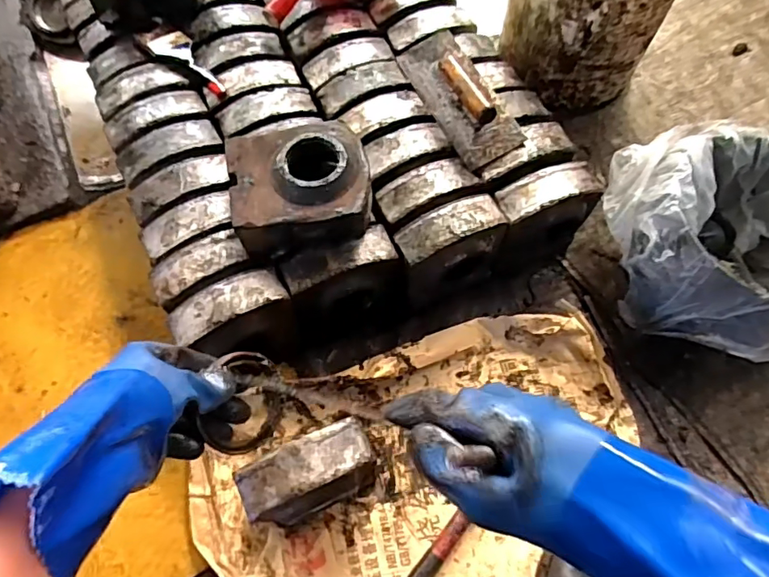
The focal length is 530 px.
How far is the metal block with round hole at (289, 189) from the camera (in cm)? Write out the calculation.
Edges: (230, 201), (370, 174)
True size ≈ 19.9 cm
Size in pixels = √((370 − 230)² + (201 − 174)²) = 143 px
Distance from the camera = focal length × true size ÷ size in pixels = 530 × 19.9 ÷ 143 = 73.8 cm
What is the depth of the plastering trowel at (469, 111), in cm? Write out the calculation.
Edges: (421, 41), (500, 157)
True size ≈ 22.0 cm
Size in pixels = √((500 − 421)² + (157 − 41)²) = 140 px
Distance from the camera = focal length × true size ÷ size in pixels = 530 × 22.0 ÷ 140 = 83.3 cm
